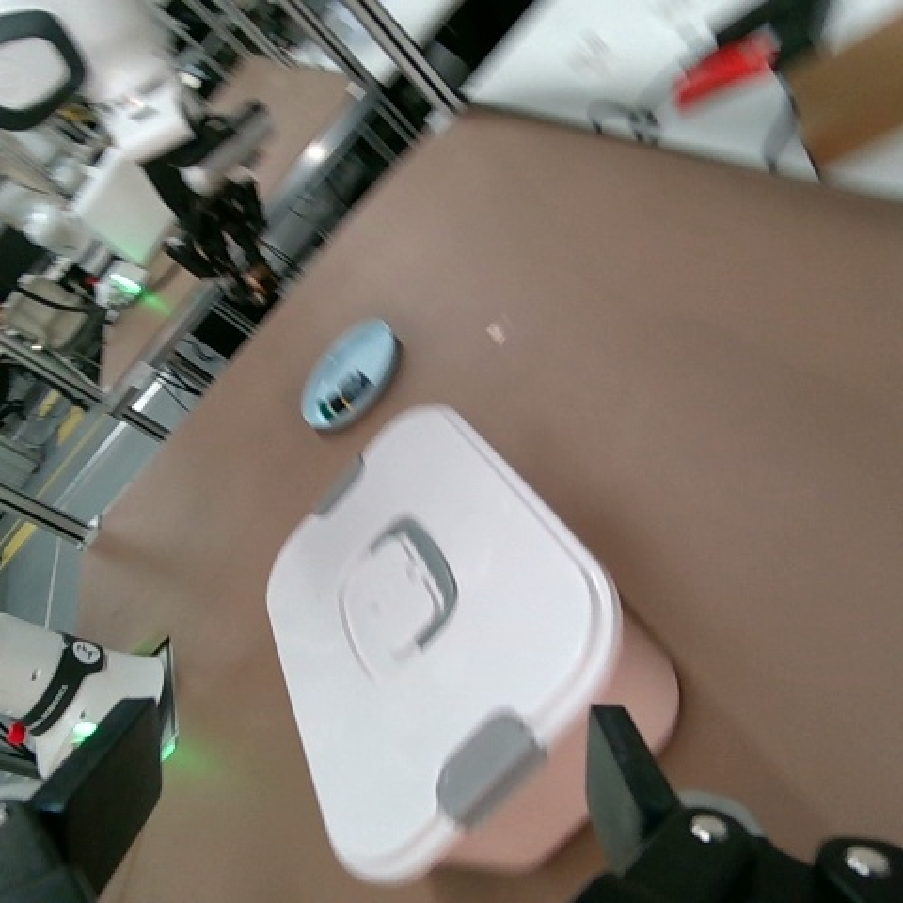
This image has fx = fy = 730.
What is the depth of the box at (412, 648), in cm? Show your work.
Physical size ≈ 23.2 cm
Opposite edges: (305, 756), (550, 511)
Apparent size = sqrt((550 - 305)^2 + (756 - 511)^2) = 346 px
Depth = focal length * physical size / apparent size = 730 * 23.2 / 346 = 48.9 cm
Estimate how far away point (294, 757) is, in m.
0.739
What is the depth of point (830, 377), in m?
0.550
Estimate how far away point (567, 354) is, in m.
0.777
